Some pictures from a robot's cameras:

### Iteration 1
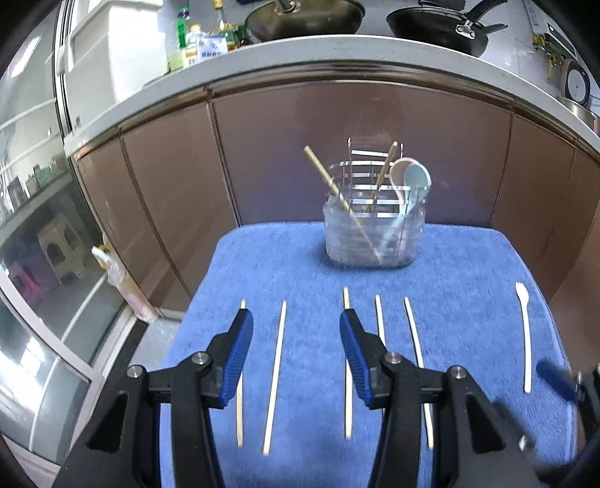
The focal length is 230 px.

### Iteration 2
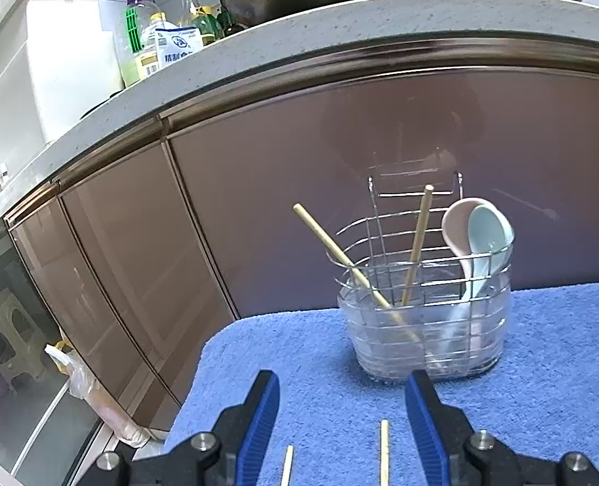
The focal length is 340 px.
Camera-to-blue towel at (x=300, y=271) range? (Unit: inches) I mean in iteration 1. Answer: 13.9 inches
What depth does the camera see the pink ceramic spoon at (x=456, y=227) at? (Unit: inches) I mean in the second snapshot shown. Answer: 9.8 inches
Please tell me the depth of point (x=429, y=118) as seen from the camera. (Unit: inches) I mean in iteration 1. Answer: 11.4 inches
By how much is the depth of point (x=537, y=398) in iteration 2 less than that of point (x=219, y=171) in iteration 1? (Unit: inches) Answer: 8.1 inches
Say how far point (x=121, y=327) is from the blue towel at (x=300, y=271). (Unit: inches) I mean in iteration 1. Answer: 40.4 inches
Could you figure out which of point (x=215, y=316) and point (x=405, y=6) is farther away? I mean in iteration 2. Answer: Point (x=215, y=316)
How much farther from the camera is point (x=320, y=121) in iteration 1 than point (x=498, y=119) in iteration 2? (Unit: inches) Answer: 2.3 inches
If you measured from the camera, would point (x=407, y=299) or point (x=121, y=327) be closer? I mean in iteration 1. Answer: Point (x=407, y=299)
